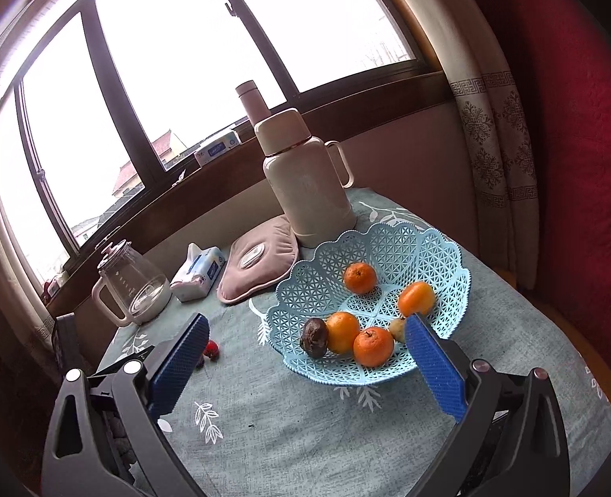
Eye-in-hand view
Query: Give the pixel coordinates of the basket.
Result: <387, 241>
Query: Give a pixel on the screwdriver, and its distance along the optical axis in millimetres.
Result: I can't answer that: there isn't a screwdriver in the photo.
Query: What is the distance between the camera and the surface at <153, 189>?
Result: It's 704 millimetres away.
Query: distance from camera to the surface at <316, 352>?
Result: 214 millimetres from the camera.
